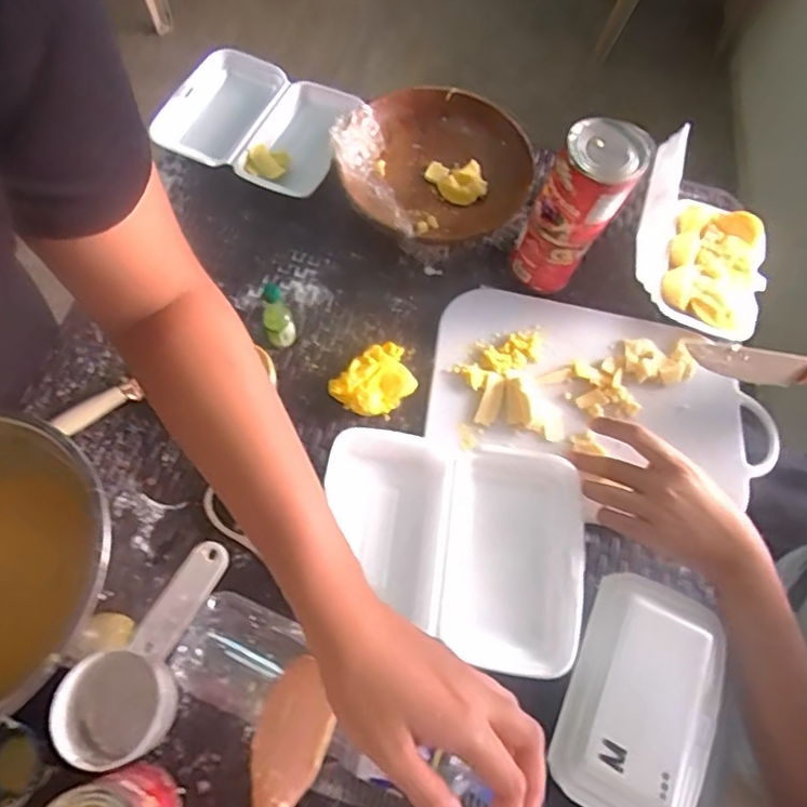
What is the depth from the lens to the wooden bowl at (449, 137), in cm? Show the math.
Opposite edges: (334, 161), (534, 161)
Physical size across the view ~ 24.7 cm
Size in the image = 534 - 334 = 200 px
Focal length ~ 610 px
Depth = focal length * physical size / size in the image = 610 * 24.7 / 200 = 75.3 cm
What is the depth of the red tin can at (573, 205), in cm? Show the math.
Opposite edges: (625, 121), (533, 291)
Physical size across the view ~ 20.4 cm
Size in the image = sqrt((625 - 533)**2 + (291 - 121)**2) = 193 px
Depth = focal length * physical size / size in the image = 610 * 20.4 / 193 = 64.5 cm
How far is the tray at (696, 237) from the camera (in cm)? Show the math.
Opposite edges: (688, 122), (688, 327)
Physical size across the view ~ 23.2 cm
Size in the image = 327 - 122 = 205 px
Depth = focal length * physical size / size in the image = 610 * 23.2 / 205 = 69.0 cm
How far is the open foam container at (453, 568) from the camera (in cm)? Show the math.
Opposite edges: (329, 504), (583, 504)
Physical size across the view ~ 23.1 cm
Size in the image = 583 - 329 = 254 px
Depth = focal length * physical size / size in the image = 610 * 23.1 / 254 = 55.5 cm
